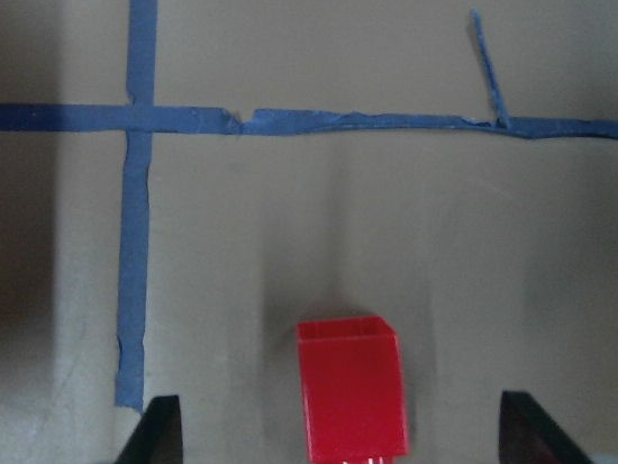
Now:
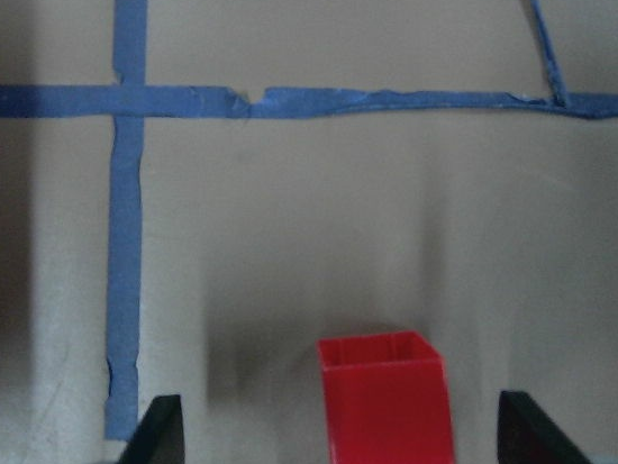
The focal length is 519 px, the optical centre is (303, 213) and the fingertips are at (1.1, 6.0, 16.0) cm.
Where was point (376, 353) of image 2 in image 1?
[345, 332]
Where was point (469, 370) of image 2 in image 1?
[425, 350]
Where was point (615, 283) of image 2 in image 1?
[549, 278]
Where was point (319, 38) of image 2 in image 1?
[300, 68]
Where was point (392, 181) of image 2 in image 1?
[361, 189]
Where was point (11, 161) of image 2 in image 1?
[39, 168]
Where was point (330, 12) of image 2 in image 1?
[310, 46]
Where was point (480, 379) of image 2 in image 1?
[435, 357]
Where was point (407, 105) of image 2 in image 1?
[373, 125]
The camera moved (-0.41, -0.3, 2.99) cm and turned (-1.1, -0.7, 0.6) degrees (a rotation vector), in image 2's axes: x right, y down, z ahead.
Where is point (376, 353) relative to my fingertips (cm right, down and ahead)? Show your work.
Match in image 1: (345, 332)
Lens distortion: small
Corrected for the turn = (345, 332) rotated by (1.1, 0.7, -0.6) degrees = (352, 321)
Parallax in y = 321 - 353 = -32 px
Pixels from centre = 321 - 213 = 108 px
Depth = (focal length × move down - pixels from centre × move ahead) / parallax = (519 × (-0.3) - 108 × 2.99) / (-32) = (-155.7 - 322.92) / (-32) = -478.62 / (-32) = 15.0 cm
Right of the camera = (x - centre x) × depth / focal length = (376 - 303) × 15.0 / 519 = 2.1 cm
Down from the camera = (y - centre y) × depth / focal length = (353 - 213) × 15.0 / 519 = 4.0 cm
From the fingertips = (right, down, depth) - fingertips = (2.1, 4.0, 15.0) - (1.1, 6.0, 16.0) = (1.0, -2.0, -1.0) cm
Would the fingertips close on that exact spot? no
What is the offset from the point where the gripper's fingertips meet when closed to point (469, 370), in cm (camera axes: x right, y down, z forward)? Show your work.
Match in image 1: (425, 350)
Lens distortion: small
Corrected for the turn = (425, 350) rotated by (1.1, 0.7, -0.6) degrees = (432, 338)
Parallax in x = 432 - 469 = -37 px
Pixels from centre = 432 - 303 = 129 px
Depth = (focal length × move right - pixels from centre × move ahead) / parallax = (519 × (-0.41) - 129 × 2.99) / (-37) = (-212.79 - 385.71) / (-37) = -598.5 / (-37) = 16.2 cm
Right of the camera = (x - centre x) × depth / focal length = (469 - 303) × 16.2 / 519 = 5.2 cm
Down from the camera = (y - centre y) × depth / focal length = (370 - 213) × 16.2 / 519 = 4.9 cm
From the fingertips = (right, down, depth) - fingertips = (5.2, 4.9, 16.2) - (1.1, 6.0, 16.0) = (4.1, -1.1, 0.2) cm
Would the fingertips close on that exact spot? maybe
